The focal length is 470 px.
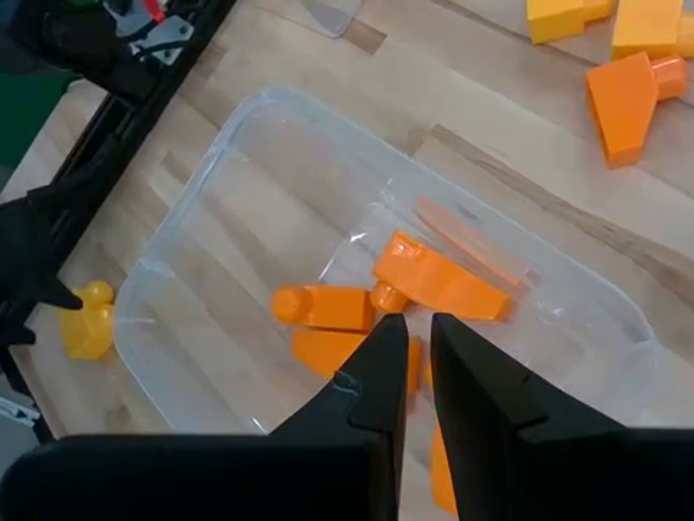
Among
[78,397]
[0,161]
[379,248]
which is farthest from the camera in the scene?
[0,161]

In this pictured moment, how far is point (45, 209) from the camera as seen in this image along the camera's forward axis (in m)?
0.54

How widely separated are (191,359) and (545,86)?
39.2 centimetres

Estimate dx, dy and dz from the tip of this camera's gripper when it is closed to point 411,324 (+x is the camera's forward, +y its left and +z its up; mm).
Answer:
(251, -31, -31)

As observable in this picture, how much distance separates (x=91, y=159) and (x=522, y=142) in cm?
46.8

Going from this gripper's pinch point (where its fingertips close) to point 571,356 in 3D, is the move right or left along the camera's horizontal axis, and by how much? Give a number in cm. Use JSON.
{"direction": "right", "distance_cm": 13.2}

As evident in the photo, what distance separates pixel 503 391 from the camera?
0.220 ft

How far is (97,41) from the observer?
0.46m

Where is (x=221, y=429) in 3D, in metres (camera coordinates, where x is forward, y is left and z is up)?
(0.428, 0.110, -0.150)

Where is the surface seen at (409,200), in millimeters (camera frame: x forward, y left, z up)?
(382, -52, 49)

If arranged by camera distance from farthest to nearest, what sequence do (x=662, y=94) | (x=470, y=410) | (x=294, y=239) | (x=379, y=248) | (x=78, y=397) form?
(x=78, y=397) → (x=294, y=239) → (x=379, y=248) → (x=662, y=94) → (x=470, y=410)

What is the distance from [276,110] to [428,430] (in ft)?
1.07

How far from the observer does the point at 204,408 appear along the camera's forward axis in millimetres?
442

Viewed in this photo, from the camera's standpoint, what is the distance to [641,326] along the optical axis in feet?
0.94

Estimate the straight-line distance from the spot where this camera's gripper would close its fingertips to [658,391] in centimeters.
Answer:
25.1

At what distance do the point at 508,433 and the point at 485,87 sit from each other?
1.179 feet

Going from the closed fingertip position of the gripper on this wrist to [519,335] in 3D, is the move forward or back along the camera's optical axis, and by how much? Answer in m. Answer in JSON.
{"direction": "forward", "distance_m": 0.214}

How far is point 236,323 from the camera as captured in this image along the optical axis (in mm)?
442

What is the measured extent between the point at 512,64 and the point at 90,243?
492 millimetres

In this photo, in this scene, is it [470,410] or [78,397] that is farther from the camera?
[78,397]

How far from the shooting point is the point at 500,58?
0.37 meters

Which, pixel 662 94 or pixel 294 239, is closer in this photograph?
pixel 662 94

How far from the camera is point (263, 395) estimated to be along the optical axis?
0.41 metres

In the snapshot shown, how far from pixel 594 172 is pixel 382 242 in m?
0.17

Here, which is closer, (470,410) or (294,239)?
(470,410)

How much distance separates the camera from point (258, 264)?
0.44 meters

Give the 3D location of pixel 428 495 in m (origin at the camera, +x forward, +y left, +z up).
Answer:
(0.332, -0.059, -0.168)
